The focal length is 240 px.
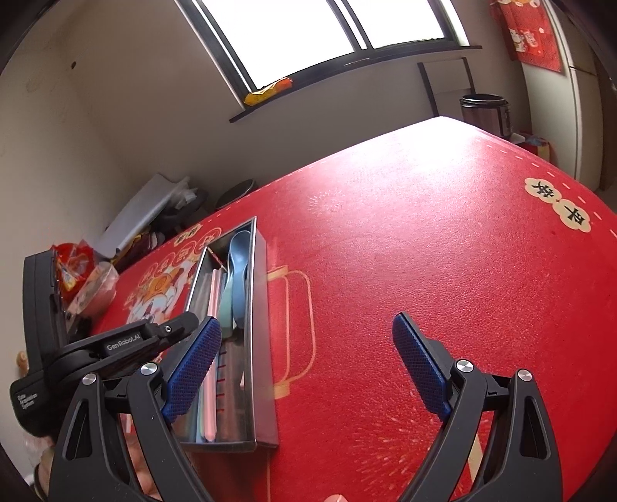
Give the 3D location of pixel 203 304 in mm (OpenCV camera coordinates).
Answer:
(-121, 57, 266)

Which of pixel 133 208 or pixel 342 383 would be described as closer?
pixel 342 383

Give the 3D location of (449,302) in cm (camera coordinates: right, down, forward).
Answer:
(11.2, 3.5, 15.6)

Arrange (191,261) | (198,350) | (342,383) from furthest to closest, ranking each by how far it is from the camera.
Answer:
(191,261)
(342,383)
(198,350)

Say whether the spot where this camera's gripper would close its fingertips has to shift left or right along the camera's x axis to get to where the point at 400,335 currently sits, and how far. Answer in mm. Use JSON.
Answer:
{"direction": "right", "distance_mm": 44}

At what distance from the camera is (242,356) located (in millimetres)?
210

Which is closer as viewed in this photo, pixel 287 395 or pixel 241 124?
pixel 287 395

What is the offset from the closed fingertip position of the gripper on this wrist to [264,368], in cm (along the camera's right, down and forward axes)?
(-3.2, 5.1, 4.2)

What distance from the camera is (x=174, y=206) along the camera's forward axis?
3.392ft

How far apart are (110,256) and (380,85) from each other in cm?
152.9

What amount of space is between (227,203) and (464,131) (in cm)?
99.6

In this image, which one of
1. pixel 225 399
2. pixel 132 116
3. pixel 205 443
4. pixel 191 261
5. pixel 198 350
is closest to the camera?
pixel 198 350

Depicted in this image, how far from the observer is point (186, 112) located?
3.191 ft

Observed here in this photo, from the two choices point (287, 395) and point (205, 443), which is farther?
point (287, 395)

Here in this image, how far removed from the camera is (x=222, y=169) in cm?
118.4

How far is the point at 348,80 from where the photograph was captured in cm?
92.6

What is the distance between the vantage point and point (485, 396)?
0.166 ft

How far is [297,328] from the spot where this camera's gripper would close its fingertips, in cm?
8.3

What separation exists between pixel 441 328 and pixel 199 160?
4.367ft

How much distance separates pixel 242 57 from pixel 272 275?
129.0 centimetres

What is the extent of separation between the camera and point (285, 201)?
1.377 feet

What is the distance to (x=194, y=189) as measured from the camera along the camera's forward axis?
1075 millimetres

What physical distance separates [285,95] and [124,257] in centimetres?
103.7

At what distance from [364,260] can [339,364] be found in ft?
0.351

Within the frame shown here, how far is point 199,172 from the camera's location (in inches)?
46.45

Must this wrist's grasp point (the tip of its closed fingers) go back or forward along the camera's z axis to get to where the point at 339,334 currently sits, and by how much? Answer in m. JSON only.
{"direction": "forward", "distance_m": 0.056}

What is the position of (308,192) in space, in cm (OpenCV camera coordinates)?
(0.8, -11.1, 40.3)
